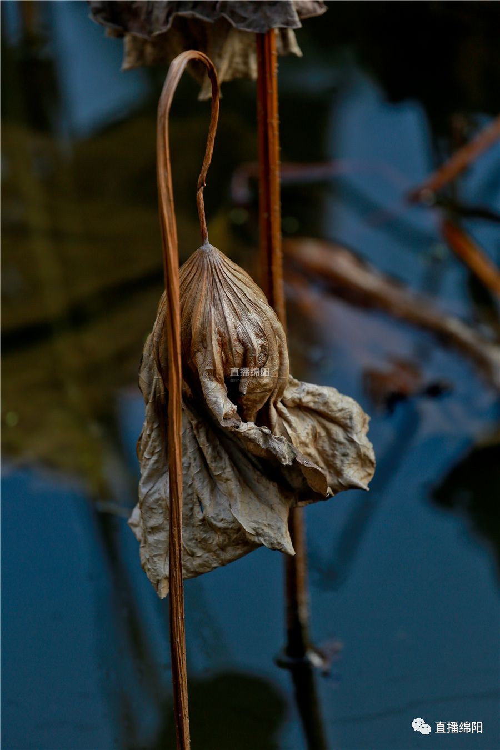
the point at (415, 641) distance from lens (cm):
94.0
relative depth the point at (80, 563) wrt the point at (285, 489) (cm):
37.3
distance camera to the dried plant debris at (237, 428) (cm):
62.8
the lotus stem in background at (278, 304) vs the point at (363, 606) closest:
lotus stem in background at (278, 304)
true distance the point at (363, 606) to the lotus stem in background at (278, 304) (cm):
32.3
